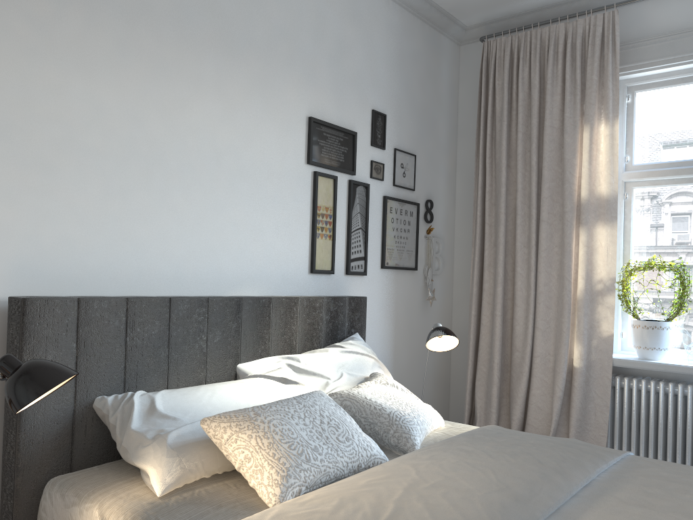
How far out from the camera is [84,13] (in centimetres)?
205

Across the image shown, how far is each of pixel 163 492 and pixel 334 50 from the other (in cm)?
230

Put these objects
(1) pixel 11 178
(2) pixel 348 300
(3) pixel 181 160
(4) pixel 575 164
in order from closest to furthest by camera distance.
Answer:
(1) pixel 11 178
(3) pixel 181 160
(2) pixel 348 300
(4) pixel 575 164

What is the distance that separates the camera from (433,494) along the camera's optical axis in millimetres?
1480

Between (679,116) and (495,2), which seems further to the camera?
(495,2)

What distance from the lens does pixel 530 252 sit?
11.4 feet

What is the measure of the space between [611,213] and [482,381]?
1204 millimetres

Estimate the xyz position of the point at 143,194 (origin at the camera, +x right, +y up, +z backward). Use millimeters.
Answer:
(-755, 284, -2234)

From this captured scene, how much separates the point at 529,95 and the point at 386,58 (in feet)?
2.92

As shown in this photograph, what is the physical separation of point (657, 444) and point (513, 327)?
3.16 feet

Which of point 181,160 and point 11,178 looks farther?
point 181,160

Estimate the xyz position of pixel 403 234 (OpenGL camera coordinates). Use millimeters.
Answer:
(341, 217, -3581)

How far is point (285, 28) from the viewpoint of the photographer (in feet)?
9.18

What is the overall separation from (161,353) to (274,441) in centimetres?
66

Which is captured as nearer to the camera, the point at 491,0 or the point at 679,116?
the point at 679,116

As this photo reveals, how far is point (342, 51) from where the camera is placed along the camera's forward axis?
3.12 meters

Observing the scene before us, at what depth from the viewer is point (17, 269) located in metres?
1.89

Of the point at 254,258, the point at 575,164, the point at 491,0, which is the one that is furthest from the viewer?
the point at 491,0

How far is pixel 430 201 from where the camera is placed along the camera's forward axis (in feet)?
12.4

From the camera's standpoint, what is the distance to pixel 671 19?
329 cm

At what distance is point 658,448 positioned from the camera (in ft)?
10.3

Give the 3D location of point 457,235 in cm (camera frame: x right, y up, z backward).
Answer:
(75, 24, -406)

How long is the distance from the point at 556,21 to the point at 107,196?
273 cm
